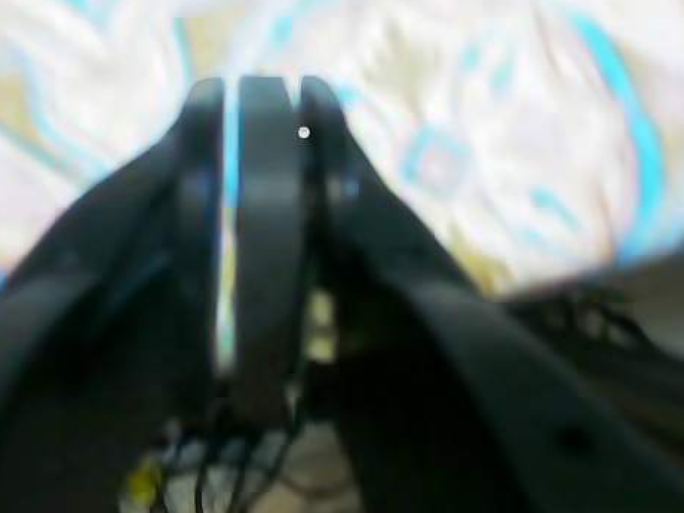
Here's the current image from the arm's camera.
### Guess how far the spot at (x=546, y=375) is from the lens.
Approximately 7.2 cm

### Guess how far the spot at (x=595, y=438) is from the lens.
Approximately 6.6 cm

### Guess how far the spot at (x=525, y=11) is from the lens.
Approximately 16.9 cm

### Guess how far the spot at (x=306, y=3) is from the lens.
Approximately 16.7 cm

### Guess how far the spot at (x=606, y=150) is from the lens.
Approximately 16.8 cm

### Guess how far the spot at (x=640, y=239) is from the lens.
Approximately 16.8 cm

